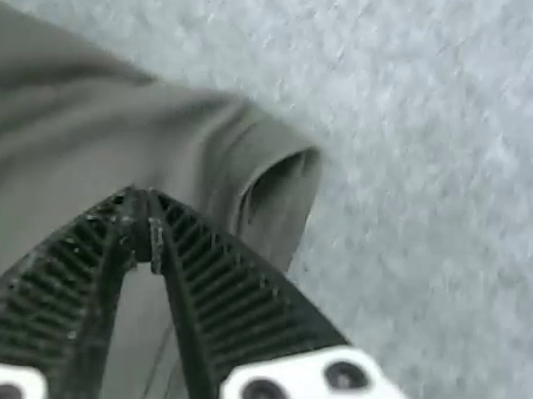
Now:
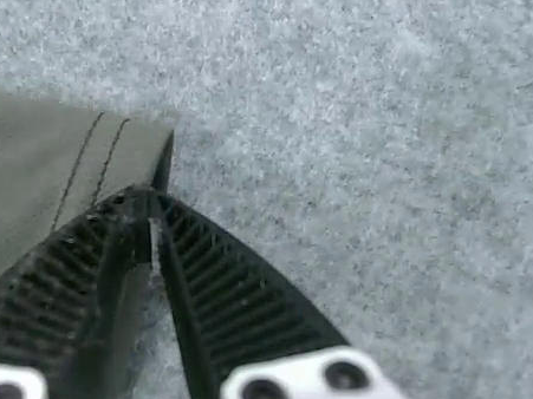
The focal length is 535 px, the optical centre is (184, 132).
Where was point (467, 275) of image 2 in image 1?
[499, 323]
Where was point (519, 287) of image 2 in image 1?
[531, 340]
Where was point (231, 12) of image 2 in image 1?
[386, 99]
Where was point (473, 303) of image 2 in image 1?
[498, 343]
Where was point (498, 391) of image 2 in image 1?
out of view
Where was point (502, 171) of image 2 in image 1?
out of view
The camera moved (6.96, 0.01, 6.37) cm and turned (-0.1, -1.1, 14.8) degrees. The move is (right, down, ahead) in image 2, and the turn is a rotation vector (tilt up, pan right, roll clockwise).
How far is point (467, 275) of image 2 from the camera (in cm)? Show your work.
In image 1: (499, 323)
Lens distortion: small
With the camera's turn undone = (499, 323) rotated by (0.1, 1.1, -14.8) degrees = (552, 235)
Disparity in x = 552 − 467 = 85 px
Pixels from centre = 552 − 184 = 368 px
Depth = (focal length × move right − pixels from centre × move ahead) ÷ disparity = (535 × 6.96 − 368 × 6.37) ÷ 85 = (3723.6 − 2344.16) ÷ 85 = 1379.44 ÷ 85 = 16.2 cm
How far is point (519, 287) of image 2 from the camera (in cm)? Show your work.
In image 1: (531, 340)
Lens distortion: small
With the camera's turn undone = (531, 340) rotated by (0.1, 1.1, -14.8) degrees = (588, 244)
Disparity in x = 588 − 519 = 69 px
Pixels from centre = 588 − 184 = 404 px
Depth = (focal length × move right − pixels from centre × move ahead) ÷ disparity = (535 × 6.96 − 404 × 6.37) ÷ 69 = (3723.6 − 2573.48) ÷ 69 = 1150.12 ÷ 69 = 16.7 cm
